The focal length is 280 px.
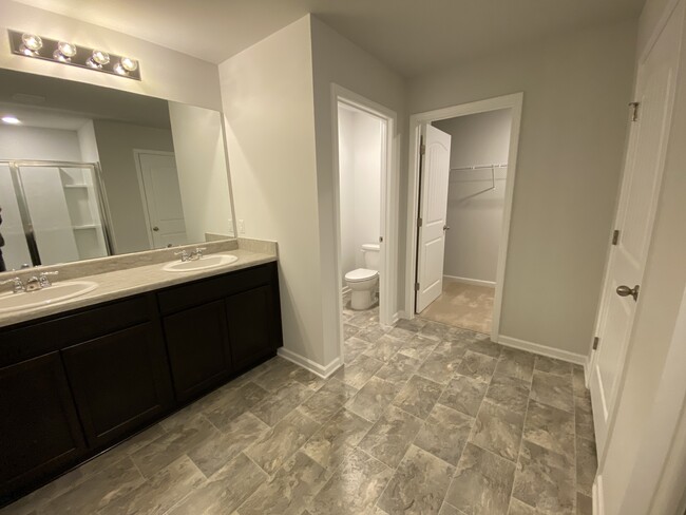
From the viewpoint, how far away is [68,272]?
66.7 inches

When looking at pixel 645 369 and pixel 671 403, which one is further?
pixel 645 369

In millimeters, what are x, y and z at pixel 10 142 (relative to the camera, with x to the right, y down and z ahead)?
(-1794, -617, 1509)

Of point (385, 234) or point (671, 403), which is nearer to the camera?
point (671, 403)

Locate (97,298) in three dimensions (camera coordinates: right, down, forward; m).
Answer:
(-1.20, 0.20, 1.37)

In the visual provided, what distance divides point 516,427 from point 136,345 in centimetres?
220

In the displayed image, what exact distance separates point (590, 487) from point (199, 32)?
128 inches

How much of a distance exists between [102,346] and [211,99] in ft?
6.28

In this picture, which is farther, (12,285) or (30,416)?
(12,285)

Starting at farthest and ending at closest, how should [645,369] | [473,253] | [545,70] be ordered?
[473,253] → [545,70] → [645,369]

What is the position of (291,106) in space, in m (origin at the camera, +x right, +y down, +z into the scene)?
(-0.33, -0.99, 1.83)

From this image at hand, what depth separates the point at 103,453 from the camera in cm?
152

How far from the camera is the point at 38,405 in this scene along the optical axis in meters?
1.28

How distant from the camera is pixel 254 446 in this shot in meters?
1.54

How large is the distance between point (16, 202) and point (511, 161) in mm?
3221

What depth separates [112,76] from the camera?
1.78m

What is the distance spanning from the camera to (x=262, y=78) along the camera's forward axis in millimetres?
1973

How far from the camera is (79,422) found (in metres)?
1.40

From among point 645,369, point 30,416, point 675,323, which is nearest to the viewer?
point 675,323

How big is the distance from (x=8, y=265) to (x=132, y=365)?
874 millimetres

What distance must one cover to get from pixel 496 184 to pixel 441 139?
1.24m

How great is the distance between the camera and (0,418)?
1190mm

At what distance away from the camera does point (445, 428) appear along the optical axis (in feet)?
5.32
